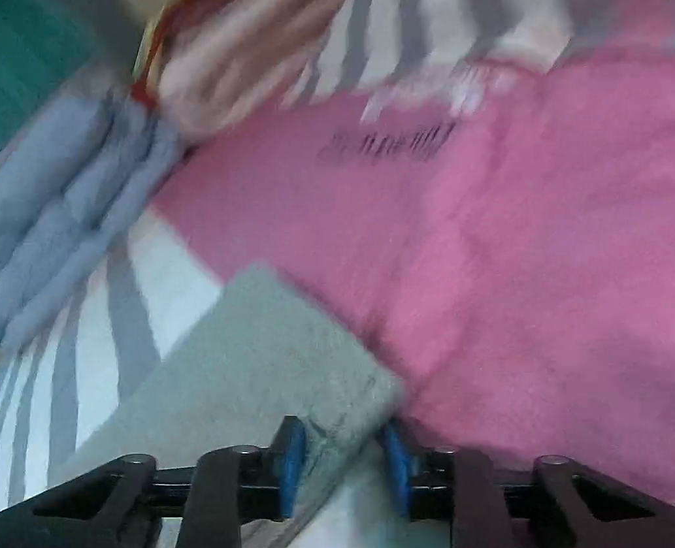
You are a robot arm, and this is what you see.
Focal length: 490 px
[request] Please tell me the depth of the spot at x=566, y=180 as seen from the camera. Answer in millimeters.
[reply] 193 mm
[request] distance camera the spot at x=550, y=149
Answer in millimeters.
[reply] 216 mm
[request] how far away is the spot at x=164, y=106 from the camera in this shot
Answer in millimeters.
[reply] 759 mm
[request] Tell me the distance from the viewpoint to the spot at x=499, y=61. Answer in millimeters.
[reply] 313 mm
